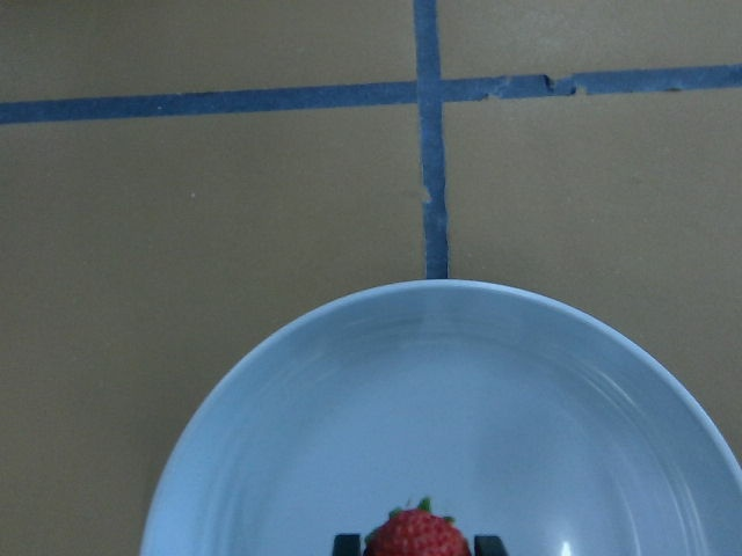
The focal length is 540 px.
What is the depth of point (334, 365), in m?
0.197
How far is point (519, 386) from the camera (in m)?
0.198
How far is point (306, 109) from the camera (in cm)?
22.2
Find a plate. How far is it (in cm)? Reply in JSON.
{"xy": [488, 399], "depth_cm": 19.9}
